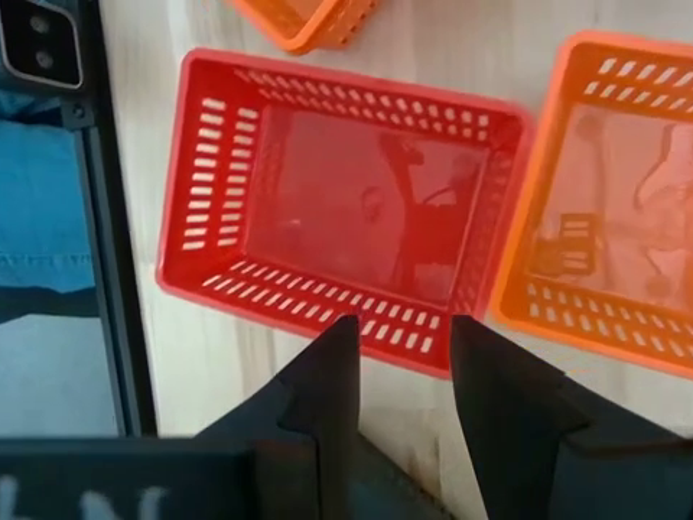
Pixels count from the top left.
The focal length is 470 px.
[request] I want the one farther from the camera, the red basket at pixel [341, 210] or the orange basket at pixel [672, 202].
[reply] red basket
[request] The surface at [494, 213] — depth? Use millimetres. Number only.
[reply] 193
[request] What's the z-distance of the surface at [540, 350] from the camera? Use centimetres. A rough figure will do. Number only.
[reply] 24
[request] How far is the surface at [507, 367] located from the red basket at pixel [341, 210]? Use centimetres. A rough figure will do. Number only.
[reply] 19
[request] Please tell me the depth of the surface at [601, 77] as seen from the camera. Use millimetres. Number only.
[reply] 185
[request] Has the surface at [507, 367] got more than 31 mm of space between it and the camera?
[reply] Yes.
